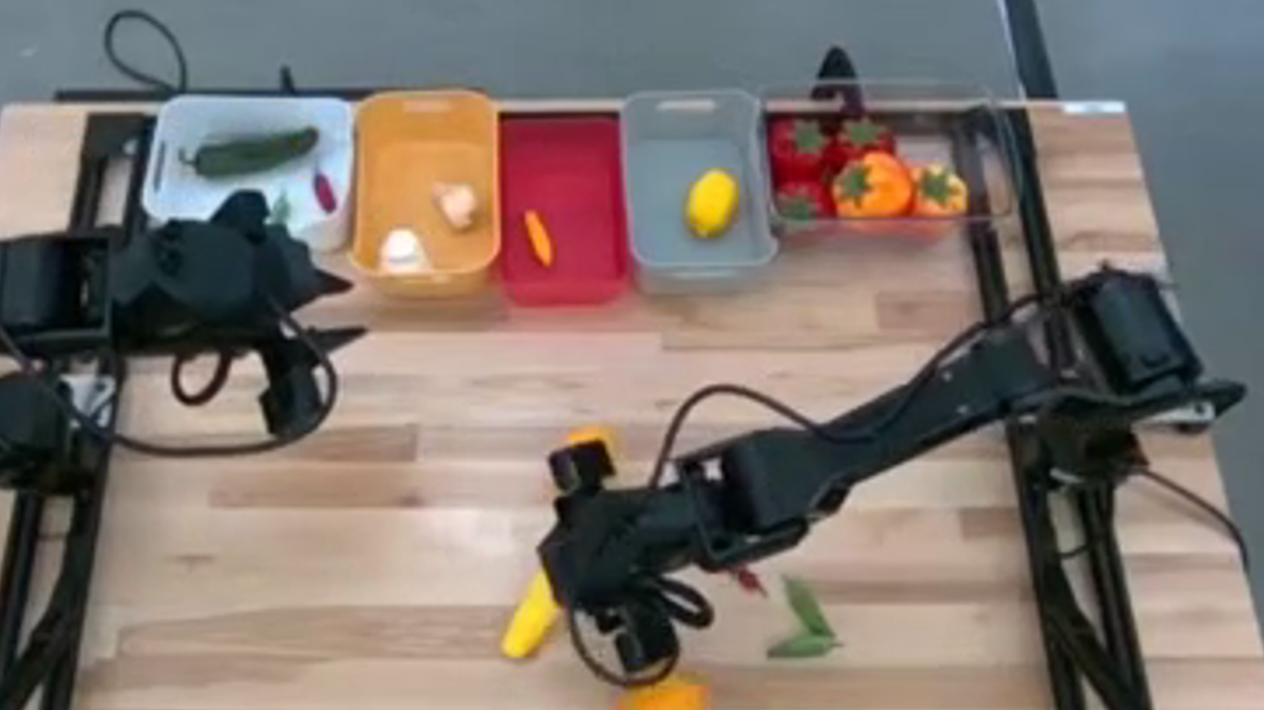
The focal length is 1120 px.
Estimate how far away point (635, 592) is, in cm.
87.6
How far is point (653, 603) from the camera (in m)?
0.891
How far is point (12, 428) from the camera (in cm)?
88.3
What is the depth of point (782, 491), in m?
0.747
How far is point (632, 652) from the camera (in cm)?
85.2
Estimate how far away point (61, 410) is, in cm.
93.2
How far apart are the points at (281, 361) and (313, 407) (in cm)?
5.2
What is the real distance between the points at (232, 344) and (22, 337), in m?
0.146
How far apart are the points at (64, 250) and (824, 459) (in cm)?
51.5
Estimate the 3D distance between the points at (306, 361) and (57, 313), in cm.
17.3
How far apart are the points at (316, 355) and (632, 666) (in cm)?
33.6
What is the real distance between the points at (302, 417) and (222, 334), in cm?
8.2
